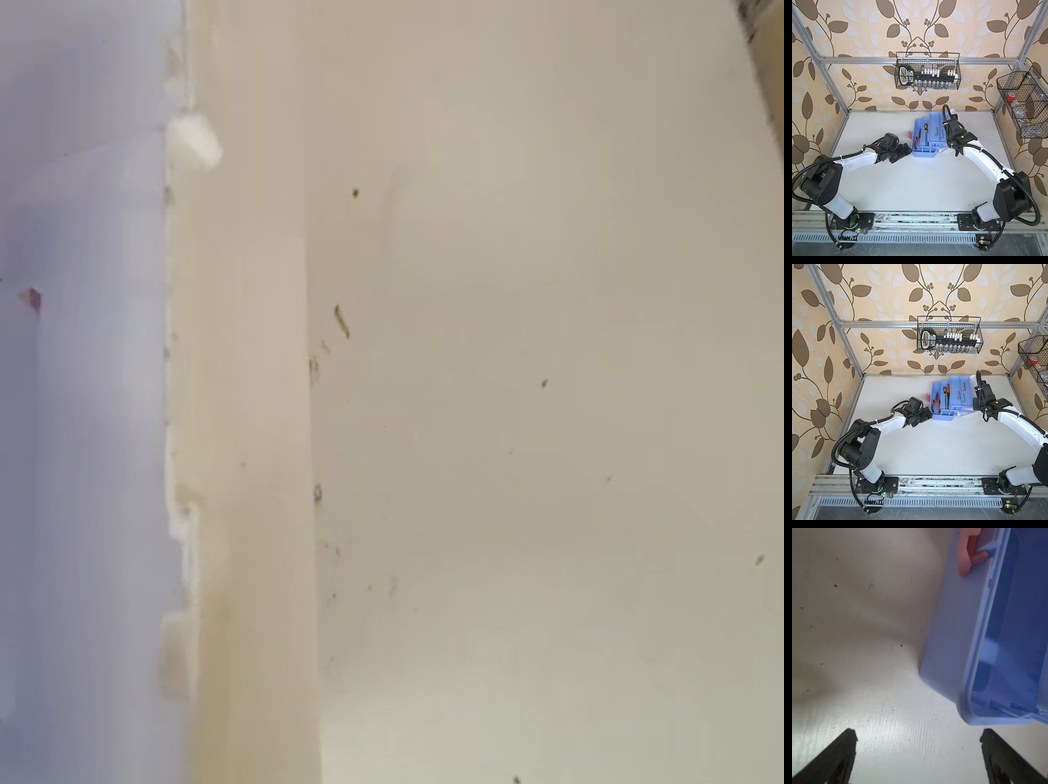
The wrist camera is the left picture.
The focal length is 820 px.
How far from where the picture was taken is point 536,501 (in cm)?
32.5

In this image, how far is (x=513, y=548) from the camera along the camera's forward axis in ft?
1.03

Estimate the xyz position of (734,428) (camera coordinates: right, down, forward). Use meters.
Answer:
(0.131, 0.017, 0.373)

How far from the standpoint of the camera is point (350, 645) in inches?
10.81

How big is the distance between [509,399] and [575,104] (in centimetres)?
14.4

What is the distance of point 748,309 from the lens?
0.40m

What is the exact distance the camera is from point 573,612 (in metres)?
0.31

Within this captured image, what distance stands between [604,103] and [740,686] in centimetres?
24.1

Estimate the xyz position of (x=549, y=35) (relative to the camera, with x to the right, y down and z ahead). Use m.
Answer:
(0.064, -0.148, 0.422)

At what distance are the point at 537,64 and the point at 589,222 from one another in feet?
0.25

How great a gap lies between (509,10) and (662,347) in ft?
0.53

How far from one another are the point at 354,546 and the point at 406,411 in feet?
0.18

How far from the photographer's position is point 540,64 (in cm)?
41.3

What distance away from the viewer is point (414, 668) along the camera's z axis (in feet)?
0.92

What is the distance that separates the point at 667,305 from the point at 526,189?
0.07 metres

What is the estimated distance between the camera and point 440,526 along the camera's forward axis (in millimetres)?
305

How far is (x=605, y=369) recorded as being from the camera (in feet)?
1.18

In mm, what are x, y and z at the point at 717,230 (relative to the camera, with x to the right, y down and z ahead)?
(134, -62, 413)
